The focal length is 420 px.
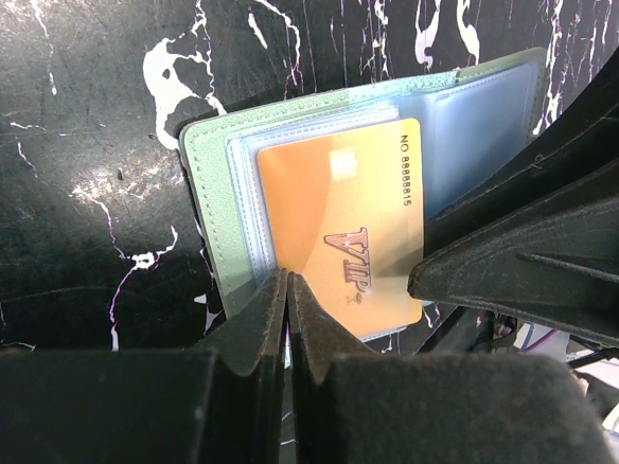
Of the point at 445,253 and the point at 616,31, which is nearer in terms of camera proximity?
the point at 445,253

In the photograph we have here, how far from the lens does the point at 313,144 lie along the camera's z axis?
0.130 m

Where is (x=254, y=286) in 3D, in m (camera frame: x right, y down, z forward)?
(-0.019, 0.019, 0.144)

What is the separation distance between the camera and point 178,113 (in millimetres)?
115

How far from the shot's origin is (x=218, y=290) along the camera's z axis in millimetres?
140

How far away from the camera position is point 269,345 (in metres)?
0.082

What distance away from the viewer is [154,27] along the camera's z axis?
0.105 metres

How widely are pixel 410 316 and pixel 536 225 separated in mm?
62

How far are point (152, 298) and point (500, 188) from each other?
124 mm

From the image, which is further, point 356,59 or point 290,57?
point 356,59

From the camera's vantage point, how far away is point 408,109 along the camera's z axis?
14.5cm

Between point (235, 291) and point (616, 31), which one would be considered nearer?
point (235, 291)

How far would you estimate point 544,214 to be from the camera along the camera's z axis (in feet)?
0.426

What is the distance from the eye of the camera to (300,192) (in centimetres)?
13.6

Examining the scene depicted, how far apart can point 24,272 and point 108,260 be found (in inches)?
0.78

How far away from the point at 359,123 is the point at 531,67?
8.1 cm

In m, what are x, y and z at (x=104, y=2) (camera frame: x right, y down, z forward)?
(-0.049, -0.054, 0.095)

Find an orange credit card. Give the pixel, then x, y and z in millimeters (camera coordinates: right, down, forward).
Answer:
(341, 218), at (11, -5, 144)
